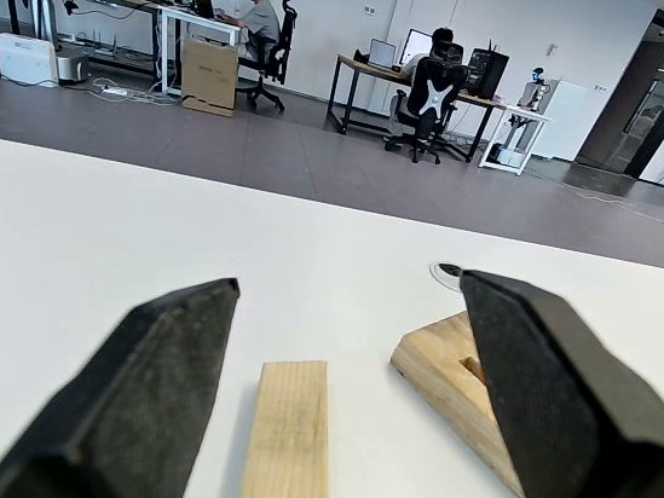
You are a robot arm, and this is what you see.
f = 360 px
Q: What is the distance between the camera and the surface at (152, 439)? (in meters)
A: 0.059
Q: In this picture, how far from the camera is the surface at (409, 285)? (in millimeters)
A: 379
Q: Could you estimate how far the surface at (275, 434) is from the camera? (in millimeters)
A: 174
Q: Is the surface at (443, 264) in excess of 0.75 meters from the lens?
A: nope
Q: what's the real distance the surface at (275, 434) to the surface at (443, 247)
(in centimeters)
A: 36.8
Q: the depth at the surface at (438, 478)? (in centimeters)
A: 19.6
